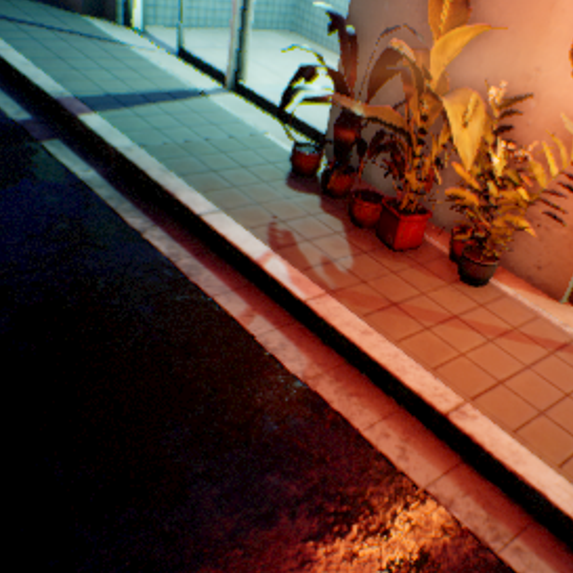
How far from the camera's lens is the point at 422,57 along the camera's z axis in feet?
18.3

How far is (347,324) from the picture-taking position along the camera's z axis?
15.5ft

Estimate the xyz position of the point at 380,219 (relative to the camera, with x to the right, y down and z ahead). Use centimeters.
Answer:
(84, -57, 578)

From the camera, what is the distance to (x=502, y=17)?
5252 mm

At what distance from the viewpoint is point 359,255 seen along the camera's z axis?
559 centimetres

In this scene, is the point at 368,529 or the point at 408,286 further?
the point at 408,286

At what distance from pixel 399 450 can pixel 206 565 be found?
1.35 meters

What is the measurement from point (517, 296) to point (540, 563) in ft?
8.22

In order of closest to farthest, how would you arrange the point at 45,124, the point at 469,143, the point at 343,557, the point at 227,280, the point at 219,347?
the point at 343,557
the point at 219,347
the point at 469,143
the point at 227,280
the point at 45,124

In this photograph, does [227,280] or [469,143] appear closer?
[469,143]

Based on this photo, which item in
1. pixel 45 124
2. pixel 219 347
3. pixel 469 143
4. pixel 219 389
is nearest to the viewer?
pixel 219 389

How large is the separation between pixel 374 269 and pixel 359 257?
0.21 m

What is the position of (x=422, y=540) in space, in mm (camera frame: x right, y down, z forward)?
(736, 1365, 3472)

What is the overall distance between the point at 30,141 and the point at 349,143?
325 cm

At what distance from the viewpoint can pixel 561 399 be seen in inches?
169

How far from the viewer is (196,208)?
5.83 m

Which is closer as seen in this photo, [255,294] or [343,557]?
[343,557]

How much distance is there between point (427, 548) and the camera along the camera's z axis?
3.43m

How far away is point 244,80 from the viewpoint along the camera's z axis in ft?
28.3

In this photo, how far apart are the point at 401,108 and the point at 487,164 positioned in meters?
1.46

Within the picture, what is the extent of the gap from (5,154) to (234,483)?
169 inches

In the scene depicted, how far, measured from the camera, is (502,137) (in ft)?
18.0

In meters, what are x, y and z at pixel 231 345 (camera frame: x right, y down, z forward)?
(-0.34, 0.41, 4.69)
